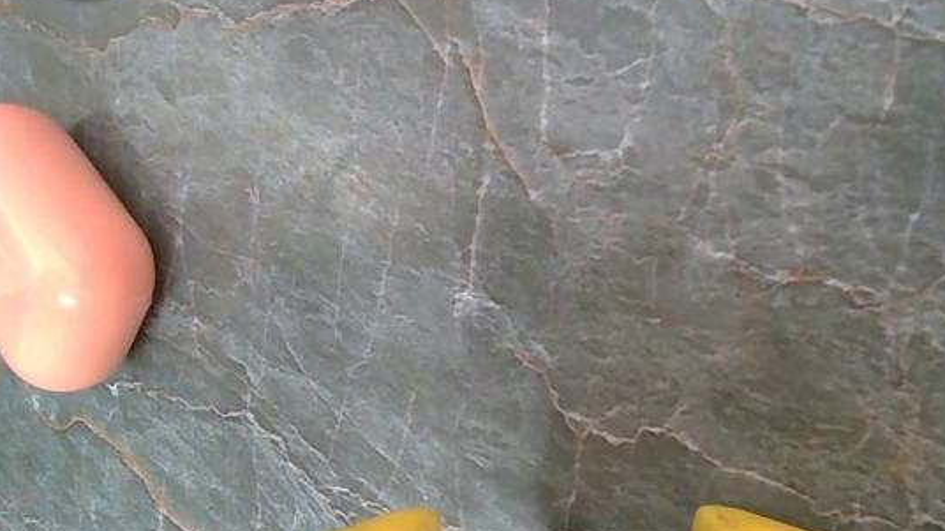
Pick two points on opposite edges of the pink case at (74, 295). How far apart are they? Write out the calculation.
Real size ≈ 5.3 cm
Edges: (74, 142), (74, 390)
Size in the image = 390 - 142 = 248 px
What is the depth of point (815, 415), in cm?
8.4
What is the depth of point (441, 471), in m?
0.115
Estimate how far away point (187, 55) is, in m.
0.133
